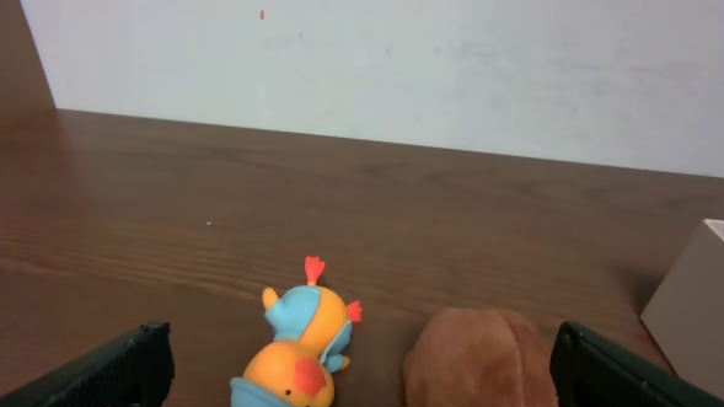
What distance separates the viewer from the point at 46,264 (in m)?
0.336

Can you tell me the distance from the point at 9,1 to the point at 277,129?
1.312 feet

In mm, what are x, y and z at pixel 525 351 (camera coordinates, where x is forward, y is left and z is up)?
(192, -78, -71)

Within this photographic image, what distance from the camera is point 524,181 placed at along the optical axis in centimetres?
53.5

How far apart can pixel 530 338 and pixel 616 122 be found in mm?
485

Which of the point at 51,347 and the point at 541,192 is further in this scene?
the point at 541,192

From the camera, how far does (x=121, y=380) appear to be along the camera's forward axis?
0.248ft

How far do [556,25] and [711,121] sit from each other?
26.4 cm

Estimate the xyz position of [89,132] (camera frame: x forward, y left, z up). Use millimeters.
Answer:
(568, 395, 103)

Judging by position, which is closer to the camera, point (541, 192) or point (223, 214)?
point (223, 214)

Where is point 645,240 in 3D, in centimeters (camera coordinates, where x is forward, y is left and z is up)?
(44.0, -31.3, -4.1)

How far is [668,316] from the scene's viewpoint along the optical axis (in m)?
0.304

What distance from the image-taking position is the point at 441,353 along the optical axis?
0.207 m

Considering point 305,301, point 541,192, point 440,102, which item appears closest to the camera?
point 305,301

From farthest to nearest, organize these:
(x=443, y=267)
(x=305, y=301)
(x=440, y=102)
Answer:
1. (x=440, y=102)
2. (x=443, y=267)
3. (x=305, y=301)

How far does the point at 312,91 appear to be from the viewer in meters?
0.575

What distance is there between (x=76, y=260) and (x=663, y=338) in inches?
19.15

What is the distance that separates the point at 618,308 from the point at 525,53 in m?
0.333

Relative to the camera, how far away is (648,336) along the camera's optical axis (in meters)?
0.323

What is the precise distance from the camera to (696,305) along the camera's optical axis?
0.278m

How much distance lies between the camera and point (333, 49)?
539mm
